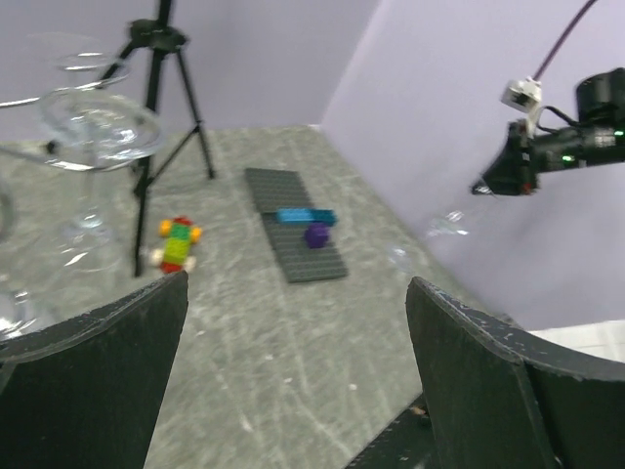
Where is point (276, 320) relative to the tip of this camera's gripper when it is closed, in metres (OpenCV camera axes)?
(-0.049, 0.116, 0.459)

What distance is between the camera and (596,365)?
0.065 m

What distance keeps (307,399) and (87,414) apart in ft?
1.635

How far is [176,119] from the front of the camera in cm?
81.3

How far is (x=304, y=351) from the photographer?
59.2cm

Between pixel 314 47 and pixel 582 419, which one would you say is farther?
pixel 314 47

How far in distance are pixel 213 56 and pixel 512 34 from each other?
0.586m

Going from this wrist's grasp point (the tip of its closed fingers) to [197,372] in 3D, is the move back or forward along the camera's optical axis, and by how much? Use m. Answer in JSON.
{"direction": "forward", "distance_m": 0.354}

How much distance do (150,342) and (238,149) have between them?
0.802 m

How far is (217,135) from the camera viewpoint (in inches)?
34.57

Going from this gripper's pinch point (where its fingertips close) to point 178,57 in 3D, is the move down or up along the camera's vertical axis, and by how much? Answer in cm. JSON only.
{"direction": "up", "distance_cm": 25.9}

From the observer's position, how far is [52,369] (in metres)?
0.072

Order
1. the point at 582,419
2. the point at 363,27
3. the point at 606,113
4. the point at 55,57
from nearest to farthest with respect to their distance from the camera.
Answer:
the point at 582,419 → the point at 606,113 → the point at 55,57 → the point at 363,27

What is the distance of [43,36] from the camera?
562 mm

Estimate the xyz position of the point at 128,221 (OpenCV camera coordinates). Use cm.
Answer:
(-29.7, -2.5, 61.8)

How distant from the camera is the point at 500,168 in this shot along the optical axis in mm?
575

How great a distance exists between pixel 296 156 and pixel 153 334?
86.6 centimetres

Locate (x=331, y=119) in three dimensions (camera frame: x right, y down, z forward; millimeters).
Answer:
(58, -335, 1094)

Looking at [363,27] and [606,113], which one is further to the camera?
[363,27]

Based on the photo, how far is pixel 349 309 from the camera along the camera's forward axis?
689 millimetres

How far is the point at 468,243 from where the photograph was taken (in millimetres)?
888

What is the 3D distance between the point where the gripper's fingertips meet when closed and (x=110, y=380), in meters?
0.073

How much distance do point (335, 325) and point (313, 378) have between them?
0.109 metres

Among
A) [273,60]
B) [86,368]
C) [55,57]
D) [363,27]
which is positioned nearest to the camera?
[86,368]

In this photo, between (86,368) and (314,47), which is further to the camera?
(314,47)

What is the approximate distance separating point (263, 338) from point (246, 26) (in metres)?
0.598

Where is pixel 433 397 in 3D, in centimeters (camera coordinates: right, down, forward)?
(3.7, 4.8, 11.4)
